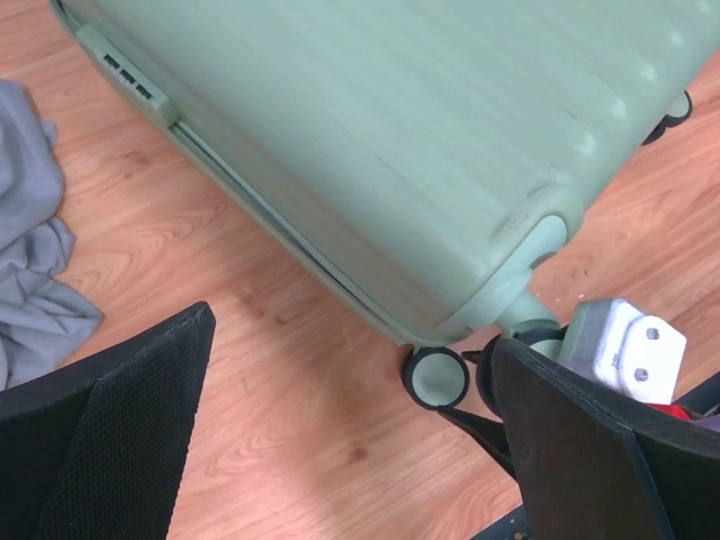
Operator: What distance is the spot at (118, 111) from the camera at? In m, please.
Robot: 0.476 m
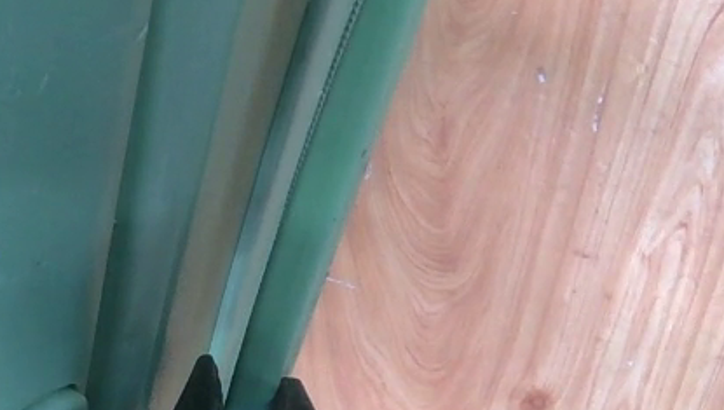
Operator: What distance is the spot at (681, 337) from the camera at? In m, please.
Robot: 0.306 m
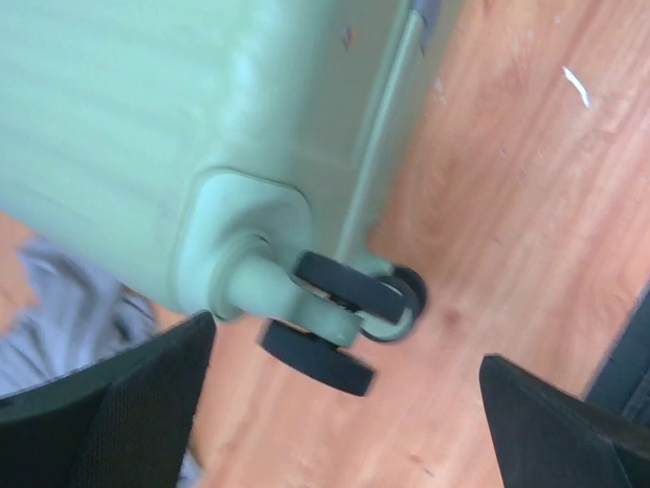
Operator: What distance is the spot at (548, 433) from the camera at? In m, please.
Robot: 0.091 m
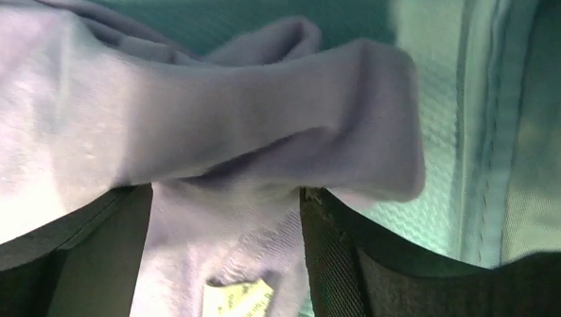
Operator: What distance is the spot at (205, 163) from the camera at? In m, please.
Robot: 0.141 m
